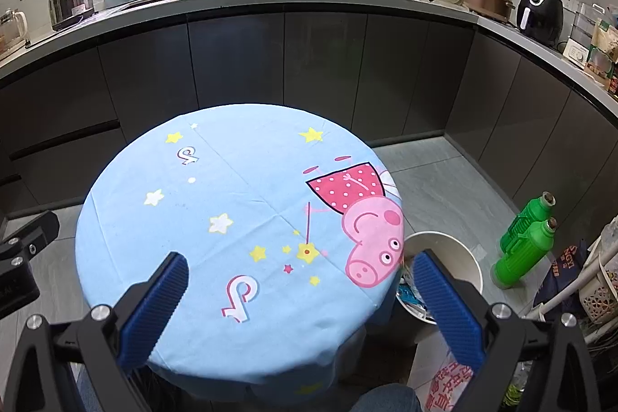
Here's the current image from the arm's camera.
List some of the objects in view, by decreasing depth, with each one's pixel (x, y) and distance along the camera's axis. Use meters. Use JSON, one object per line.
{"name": "green bottle", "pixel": [538, 209], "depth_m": 0.771}
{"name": "green bottle", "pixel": [531, 246], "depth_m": 0.701}
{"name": "blue tablecloth", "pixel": [288, 228], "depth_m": 0.393}

